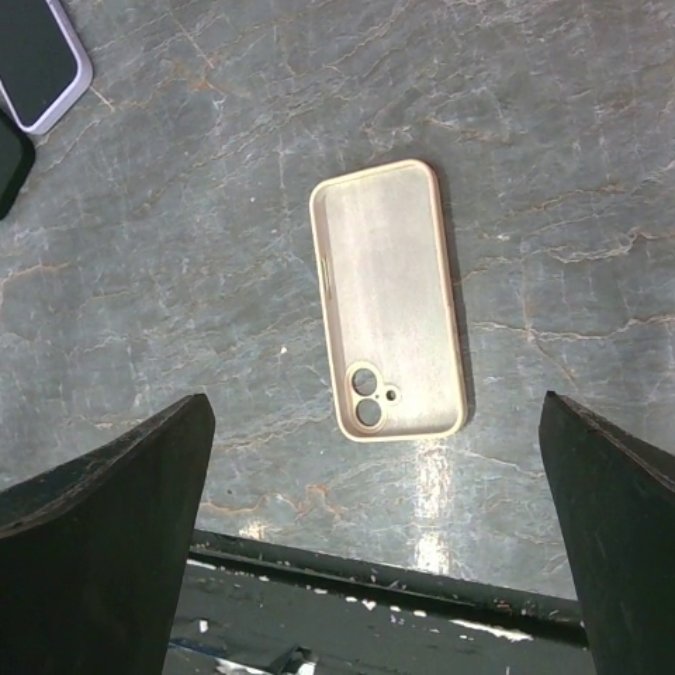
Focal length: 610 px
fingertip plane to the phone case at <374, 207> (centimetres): 19.5
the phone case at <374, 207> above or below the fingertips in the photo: above
